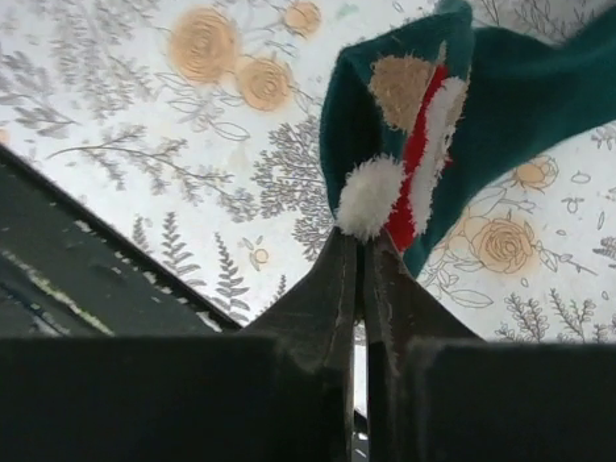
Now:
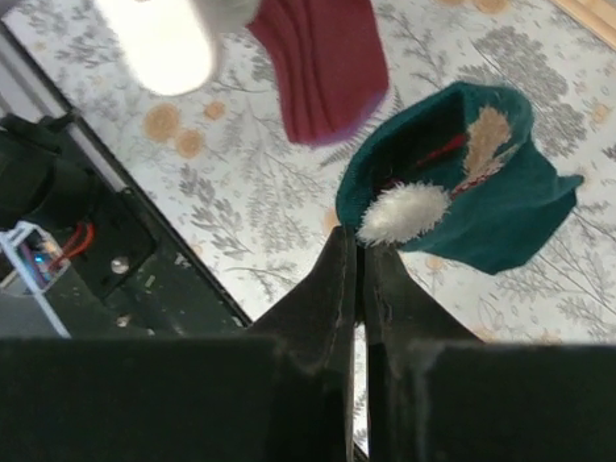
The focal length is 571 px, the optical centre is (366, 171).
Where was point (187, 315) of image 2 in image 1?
[13, 231]
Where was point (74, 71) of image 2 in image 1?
out of view
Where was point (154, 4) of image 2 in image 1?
moved
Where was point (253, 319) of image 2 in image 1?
[104, 218]
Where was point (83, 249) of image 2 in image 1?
out of view
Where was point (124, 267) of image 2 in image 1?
out of view
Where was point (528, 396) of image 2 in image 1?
on the gripper
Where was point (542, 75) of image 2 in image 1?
out of view
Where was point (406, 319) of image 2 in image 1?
on the gripper
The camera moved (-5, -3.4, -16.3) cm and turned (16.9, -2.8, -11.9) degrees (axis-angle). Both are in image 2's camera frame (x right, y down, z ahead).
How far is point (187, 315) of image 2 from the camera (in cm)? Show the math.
Match in image 1: (13, 231)
Lens distortion: small
With the camera's turn undone = (13, 231) rotated by (-16.9, 2.8, 11.9) degrees = (9, 330)
Shift in x = 9 - 187 = -178 px
Pixels from centre = 9 - 366 = -357 px
Depth = (focal length × move right - pixels from centre × move ahead) / shift = (571 × (-5) - (-357) × (-16.3)) / (-178) = (-2855 - 5819.1) / (-178) = -8674.1 / (-178) = 48.7 cm
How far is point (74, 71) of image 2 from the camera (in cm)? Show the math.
Match in image 1: out of view, so can't triangulate
Depth by eye ≈ 59.4 cm
